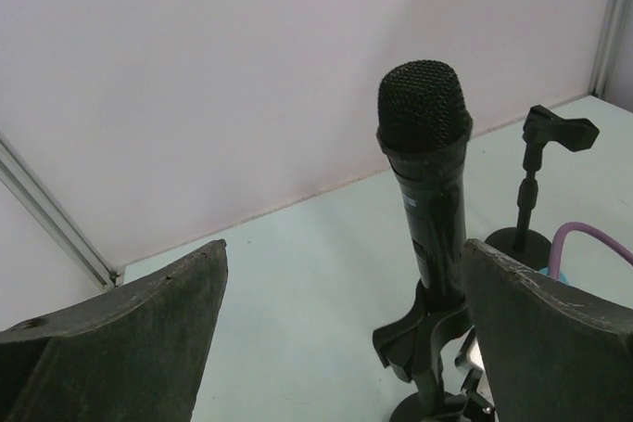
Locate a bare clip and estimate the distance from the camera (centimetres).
x=559, y=133, 46.0 cm
